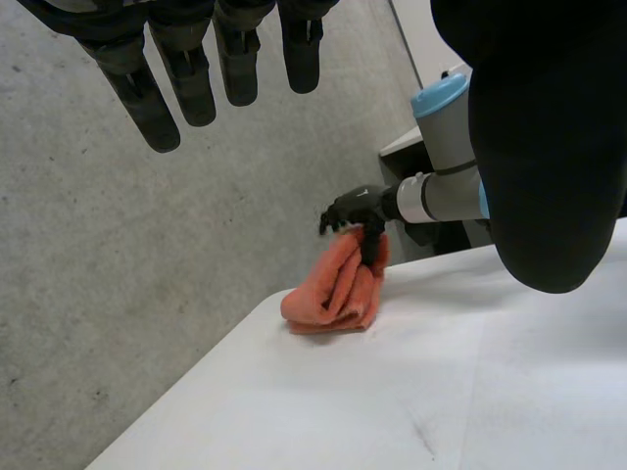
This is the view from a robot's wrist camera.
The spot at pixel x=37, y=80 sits 25.2 in from the camera.
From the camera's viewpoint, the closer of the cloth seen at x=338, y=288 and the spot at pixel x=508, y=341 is the spot at pixel x=508, y=341.
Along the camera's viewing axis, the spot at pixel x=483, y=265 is 23.7 in out.
